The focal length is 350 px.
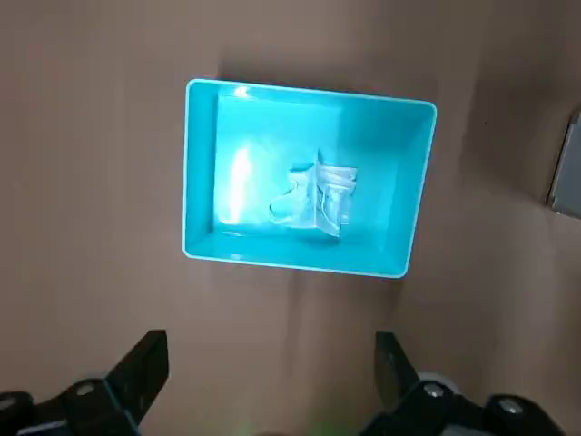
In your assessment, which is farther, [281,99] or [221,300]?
[221,300]

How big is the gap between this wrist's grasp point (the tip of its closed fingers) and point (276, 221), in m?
0.44

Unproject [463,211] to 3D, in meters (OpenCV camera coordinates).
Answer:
(0.283, -0.020, 0.580)

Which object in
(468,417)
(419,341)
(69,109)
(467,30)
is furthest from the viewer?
(419,341)

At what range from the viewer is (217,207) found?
58.8 cm

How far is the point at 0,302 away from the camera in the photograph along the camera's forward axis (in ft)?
2.10

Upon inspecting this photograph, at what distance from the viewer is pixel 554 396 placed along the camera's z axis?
661 millimetres

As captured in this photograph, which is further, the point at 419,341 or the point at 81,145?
the point at 419,341

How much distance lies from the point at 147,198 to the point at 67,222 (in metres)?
0.15

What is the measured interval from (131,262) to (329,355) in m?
0.40

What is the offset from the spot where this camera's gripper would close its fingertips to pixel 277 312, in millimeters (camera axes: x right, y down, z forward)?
(-18, 111, 477)

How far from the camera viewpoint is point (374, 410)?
679mm

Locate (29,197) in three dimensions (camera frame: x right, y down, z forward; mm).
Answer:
(-444, -43, 590)

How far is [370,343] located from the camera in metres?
0.64

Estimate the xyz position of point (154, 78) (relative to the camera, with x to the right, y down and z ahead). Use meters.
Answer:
(-0.211, -0.223, 0.539)

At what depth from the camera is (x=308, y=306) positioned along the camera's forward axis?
0.63 meters

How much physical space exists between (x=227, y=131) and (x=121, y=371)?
0.49 metres

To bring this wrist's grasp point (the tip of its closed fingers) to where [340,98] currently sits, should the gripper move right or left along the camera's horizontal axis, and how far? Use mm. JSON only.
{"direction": "right", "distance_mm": 75}

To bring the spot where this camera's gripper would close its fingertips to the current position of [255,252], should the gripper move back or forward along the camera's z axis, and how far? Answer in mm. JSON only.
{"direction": "forward", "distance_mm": 376}

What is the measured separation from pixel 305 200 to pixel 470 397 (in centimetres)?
49.6

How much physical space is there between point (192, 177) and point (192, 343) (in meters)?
0.33

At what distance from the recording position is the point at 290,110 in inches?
21.52

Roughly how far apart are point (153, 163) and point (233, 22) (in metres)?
0.25

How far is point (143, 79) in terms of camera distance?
21.25 inches

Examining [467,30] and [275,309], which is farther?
[275,309]

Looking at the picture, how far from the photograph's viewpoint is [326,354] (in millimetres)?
651

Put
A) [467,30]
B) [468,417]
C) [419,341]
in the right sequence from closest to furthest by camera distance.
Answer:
[468,417]
[467,30]
[419,341]
